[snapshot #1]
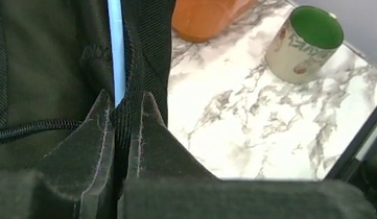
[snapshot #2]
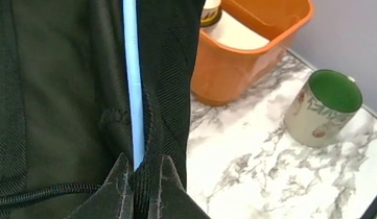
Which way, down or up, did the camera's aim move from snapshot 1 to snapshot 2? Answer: Up.
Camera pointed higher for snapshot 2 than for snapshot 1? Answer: Yes.
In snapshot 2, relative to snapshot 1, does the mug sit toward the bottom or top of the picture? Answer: Bottom.
